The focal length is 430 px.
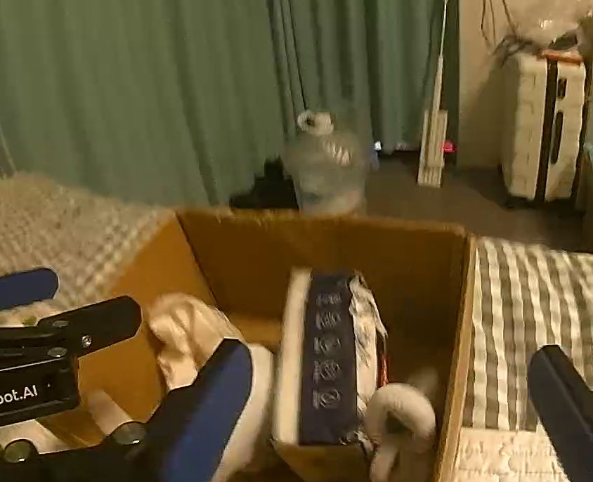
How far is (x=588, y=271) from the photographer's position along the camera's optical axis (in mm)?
346

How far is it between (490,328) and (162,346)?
25.7cm

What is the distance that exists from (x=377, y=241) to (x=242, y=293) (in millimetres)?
131

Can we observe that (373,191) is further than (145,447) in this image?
Yes

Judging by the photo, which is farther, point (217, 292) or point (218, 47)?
point (218, 47)

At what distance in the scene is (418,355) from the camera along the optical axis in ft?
0.969

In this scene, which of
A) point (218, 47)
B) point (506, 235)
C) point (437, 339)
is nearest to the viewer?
point (437, 339)

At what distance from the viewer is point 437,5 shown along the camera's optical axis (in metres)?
1.703

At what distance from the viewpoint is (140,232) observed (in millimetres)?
534

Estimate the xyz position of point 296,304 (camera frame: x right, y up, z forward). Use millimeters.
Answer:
(-1, -37, 255)

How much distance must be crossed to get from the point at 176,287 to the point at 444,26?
1.865 m

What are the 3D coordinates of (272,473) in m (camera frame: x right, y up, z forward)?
(-0.023, -0.151, 0.257)

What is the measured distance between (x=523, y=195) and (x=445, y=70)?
2.309 ft

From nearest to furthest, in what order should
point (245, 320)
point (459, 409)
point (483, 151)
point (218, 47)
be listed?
point (459, 409)
point (245, 320)
point (218, 47)
point (483, 151)

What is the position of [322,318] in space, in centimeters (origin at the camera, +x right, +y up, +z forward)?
(1.4, -4.4, 24.2)

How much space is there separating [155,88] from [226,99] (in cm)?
44.4

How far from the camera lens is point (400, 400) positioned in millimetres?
176

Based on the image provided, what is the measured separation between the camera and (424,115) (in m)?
1.976

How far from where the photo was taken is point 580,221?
1463mm

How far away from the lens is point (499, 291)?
0.343 metres

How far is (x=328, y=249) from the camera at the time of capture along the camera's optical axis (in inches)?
11.50

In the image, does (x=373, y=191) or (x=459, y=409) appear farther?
(x=373, y=191)

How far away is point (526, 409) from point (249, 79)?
1907 mm
